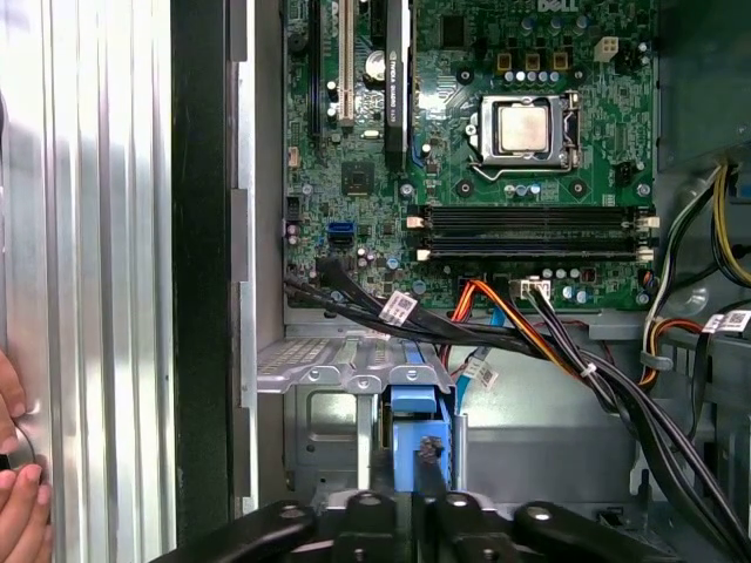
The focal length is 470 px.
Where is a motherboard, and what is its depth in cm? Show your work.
Location: (471, 137)
Edge pixels: (288, 155), (653, 155)
Size in pixels = 653 - 288 = 365 px
True size ≈ 24.3 cm
Distance from the camera = focal length * true size / size in pixels = 470 * 24.3 / 365 = 31.3 cm
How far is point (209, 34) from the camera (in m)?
0.154
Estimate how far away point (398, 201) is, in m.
0.310
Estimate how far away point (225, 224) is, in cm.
15.6
